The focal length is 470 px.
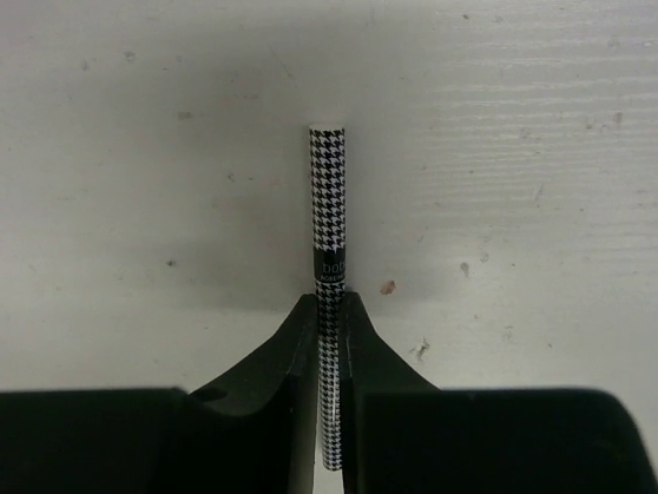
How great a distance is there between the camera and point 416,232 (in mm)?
137

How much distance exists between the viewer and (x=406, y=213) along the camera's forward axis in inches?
5.33

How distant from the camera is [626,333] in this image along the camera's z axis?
5.70 inches

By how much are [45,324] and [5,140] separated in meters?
0.07

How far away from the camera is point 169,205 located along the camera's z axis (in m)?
0.14

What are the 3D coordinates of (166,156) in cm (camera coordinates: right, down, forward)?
(-4.7, -2.6, 13.6)

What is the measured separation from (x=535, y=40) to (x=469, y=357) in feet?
0.33

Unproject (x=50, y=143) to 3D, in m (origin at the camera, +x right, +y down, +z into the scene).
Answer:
(-0.081, -0.030, 0.138)

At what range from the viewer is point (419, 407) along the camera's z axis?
0.03 m

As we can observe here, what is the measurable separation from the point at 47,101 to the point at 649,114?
6.39 inches

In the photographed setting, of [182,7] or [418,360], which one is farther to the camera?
[418,360]

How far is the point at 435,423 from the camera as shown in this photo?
3.2 centimetres

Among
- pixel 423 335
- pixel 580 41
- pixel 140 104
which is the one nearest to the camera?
pixel 580 41

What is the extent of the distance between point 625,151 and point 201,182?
11.8 cm

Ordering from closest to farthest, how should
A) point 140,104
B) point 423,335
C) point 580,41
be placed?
point 580,41 < point 140,104 < point 423,335

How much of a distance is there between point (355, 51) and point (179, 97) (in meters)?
0.05

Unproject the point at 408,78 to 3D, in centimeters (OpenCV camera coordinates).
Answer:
(2.0, -4.3, 11.8)

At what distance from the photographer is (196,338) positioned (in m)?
0.17

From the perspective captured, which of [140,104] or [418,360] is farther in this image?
[418,360]

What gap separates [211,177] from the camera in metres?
0.14

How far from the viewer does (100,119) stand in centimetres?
13.3

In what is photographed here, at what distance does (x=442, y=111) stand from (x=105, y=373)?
0.15 m

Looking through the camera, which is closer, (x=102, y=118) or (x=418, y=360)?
(x=102, y=118)
